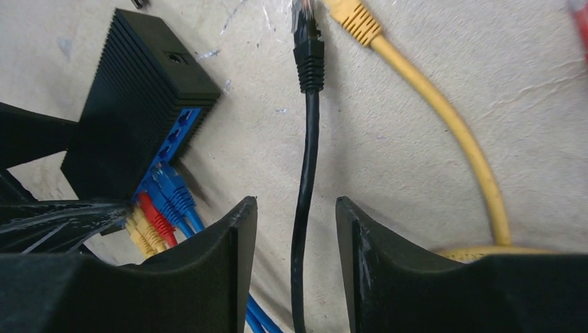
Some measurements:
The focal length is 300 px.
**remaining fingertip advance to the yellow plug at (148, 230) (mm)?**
Along the tool axis, the yellow plug at (148, 230) sits beyond the tool tip by 29 mm.

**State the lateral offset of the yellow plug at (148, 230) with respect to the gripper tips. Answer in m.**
The left/right gap between the gripper fingers and the yellow plug at (148, 230) measures 0.102 m to the left.

